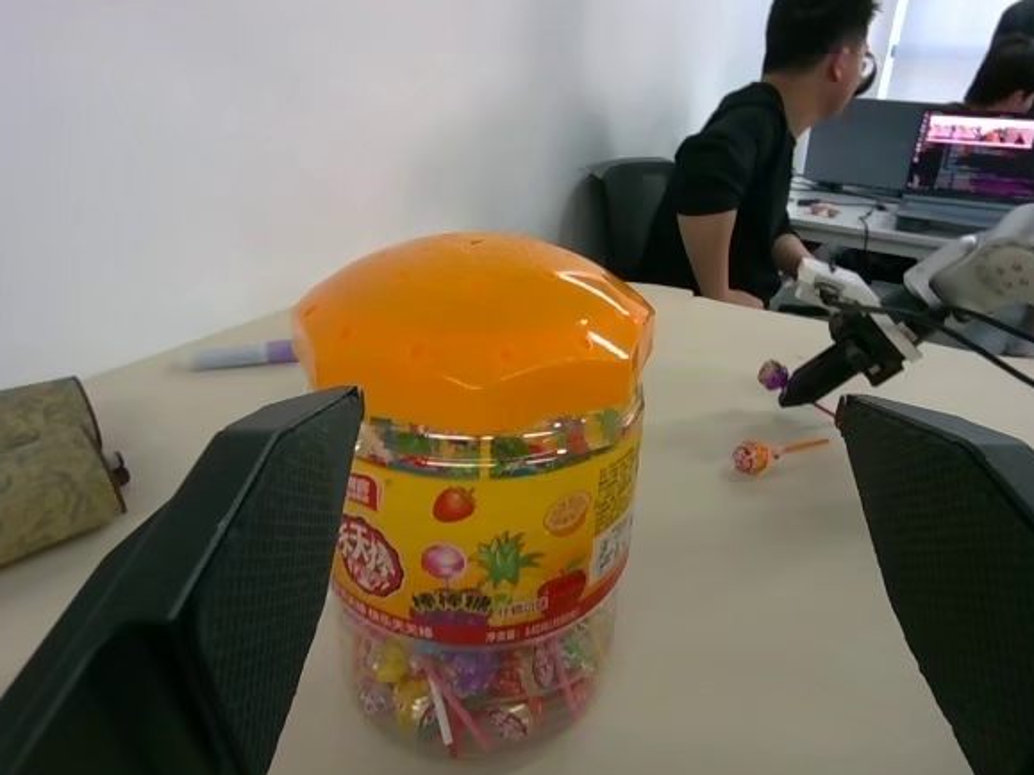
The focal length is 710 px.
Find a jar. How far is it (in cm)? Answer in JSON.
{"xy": [477, 477], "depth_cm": 20.4}
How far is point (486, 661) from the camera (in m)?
0.238
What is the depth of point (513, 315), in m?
0.210
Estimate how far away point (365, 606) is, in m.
0.238
